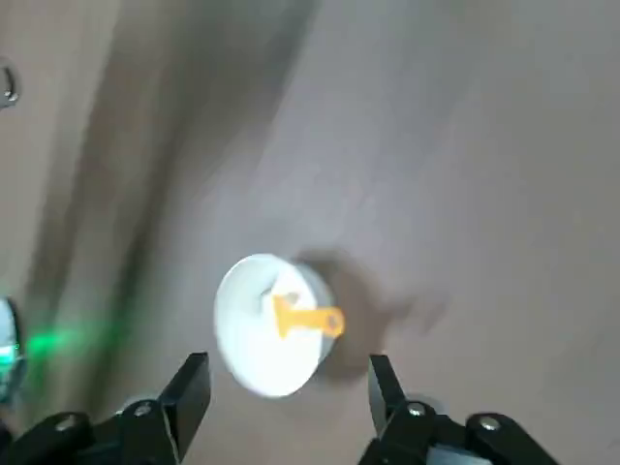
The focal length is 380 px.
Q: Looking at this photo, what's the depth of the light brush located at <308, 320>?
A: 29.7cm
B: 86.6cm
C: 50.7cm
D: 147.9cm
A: A
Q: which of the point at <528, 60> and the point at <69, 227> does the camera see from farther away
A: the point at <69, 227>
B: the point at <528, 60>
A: A
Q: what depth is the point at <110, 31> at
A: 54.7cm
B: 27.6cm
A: A
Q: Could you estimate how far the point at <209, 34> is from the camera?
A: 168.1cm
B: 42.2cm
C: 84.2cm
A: B
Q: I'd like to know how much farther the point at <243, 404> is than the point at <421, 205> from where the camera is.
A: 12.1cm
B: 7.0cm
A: A
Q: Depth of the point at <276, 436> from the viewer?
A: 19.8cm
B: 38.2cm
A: B
